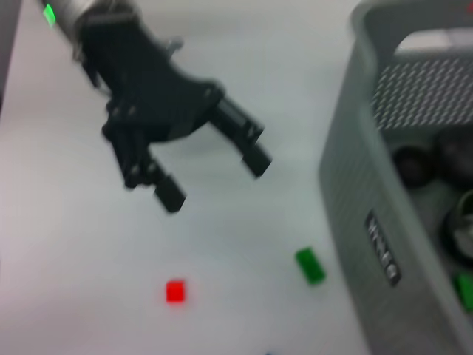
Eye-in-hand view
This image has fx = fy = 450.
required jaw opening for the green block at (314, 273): 17 millimeters.
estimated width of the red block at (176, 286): 16 millimeters.
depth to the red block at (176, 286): 386 millimeters.
